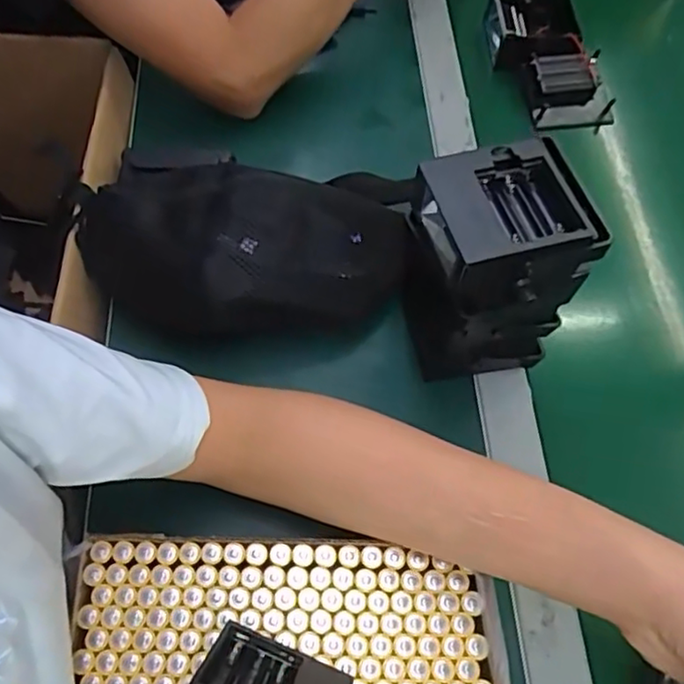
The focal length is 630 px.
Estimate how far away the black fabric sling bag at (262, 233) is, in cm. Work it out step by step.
Edge pixels: (74, 240), (408, 240)
Actual size ≈ 27.4 cm
Apparent size = 408 - 74 = 334 px
Depth = focal length × actual size / apparent size = 630 × 27.4 / 334 = 51.7 cm
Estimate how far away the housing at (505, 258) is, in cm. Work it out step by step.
Edge pixels: (502, 144), (502, 370)
Actual size ≈ 15.8 cm
Apparent size = 370 - 144 = 226 px
Depth = focal length × actual size / apparent size = 630 × 15.8 / 226 = 44.0 cm
